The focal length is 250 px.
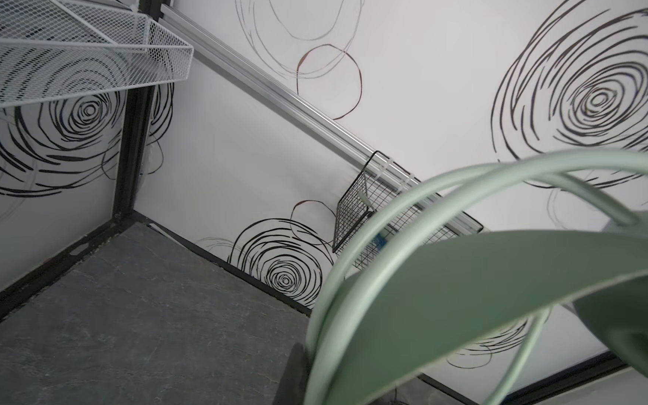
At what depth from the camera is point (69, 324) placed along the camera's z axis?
376mm

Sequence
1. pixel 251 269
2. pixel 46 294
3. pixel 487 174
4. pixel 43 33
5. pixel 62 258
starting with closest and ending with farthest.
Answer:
1. pixel 487 174
2. pixel 43 33
3. pixel 46 294
4. pixel 62 258
5. pixel 251 269

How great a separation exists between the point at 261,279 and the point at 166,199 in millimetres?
310

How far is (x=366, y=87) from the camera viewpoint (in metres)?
0.448

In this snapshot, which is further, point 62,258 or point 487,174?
point 62,258

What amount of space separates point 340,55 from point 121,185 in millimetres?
540

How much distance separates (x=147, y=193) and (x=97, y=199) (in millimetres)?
99

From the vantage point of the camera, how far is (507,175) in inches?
2.85

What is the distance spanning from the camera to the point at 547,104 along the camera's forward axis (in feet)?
1.394

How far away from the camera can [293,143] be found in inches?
20.13

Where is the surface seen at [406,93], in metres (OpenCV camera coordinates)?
(0.142, -0.175, 0.444)

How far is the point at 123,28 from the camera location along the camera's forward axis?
1.086 ft

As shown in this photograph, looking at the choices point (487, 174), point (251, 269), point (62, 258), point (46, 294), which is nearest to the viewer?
point (487, 174)

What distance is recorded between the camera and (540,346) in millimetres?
661

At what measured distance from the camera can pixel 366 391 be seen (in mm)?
58

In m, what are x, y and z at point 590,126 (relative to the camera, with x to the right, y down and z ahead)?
(0.435, -0.116, 0.431)

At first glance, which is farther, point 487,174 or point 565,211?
point 565,211

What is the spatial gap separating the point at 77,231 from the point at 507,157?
0.860 metres

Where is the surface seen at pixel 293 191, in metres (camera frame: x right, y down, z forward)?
(-0.071, -0.022, 0.561)

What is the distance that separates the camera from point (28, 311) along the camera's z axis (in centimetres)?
36.1

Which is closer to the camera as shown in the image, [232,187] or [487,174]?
[487,174]

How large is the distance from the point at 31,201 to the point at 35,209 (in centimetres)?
2.1

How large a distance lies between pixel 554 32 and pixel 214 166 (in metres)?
0.627
